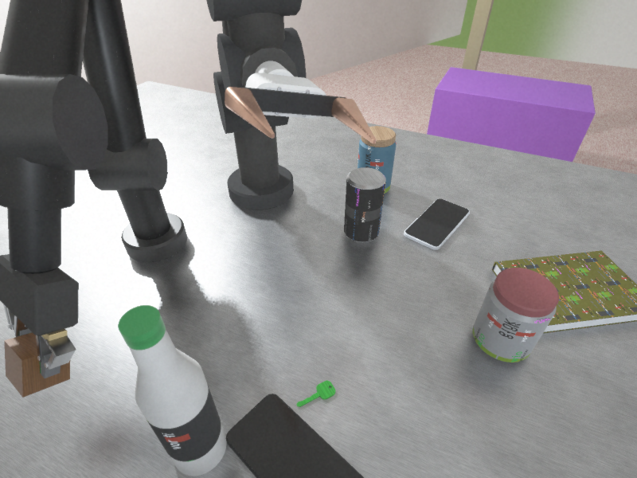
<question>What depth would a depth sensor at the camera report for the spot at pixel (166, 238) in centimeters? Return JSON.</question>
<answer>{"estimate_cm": 67.0}</answer>
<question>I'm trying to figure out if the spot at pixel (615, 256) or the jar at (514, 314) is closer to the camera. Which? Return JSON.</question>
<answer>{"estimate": "jar at (514, 314)"}</answer>
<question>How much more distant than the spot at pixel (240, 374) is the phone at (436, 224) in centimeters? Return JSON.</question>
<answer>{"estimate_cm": 22.8}</answer>
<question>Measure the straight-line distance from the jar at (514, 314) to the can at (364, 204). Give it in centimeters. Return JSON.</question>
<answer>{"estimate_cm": 28.5}</answer>
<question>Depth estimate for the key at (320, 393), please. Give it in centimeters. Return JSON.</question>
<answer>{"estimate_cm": 49.1}</answer>
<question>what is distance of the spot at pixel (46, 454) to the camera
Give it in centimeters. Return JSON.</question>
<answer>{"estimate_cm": 44.0}</answer>
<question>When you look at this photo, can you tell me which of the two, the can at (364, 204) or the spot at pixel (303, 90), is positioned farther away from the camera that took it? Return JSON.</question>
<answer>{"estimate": "can at (364, 204)"}</answer>
